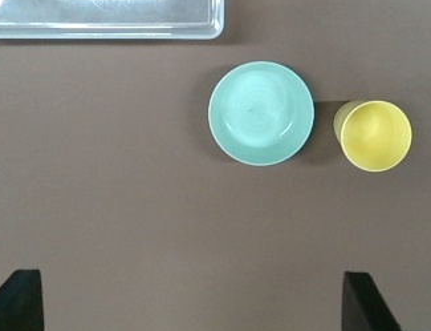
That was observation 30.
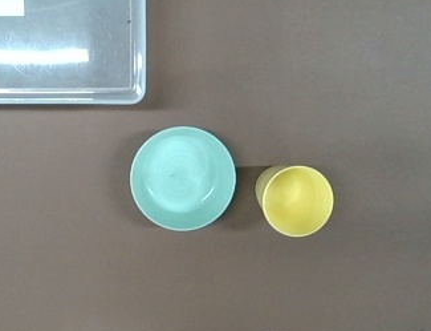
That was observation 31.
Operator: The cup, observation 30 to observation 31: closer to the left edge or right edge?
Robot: left edge
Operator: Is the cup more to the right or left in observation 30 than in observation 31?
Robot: right
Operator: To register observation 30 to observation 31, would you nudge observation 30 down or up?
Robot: down
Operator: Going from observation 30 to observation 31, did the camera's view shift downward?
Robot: no
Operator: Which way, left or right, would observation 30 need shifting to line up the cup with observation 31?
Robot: left
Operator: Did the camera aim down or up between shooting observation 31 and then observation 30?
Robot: down
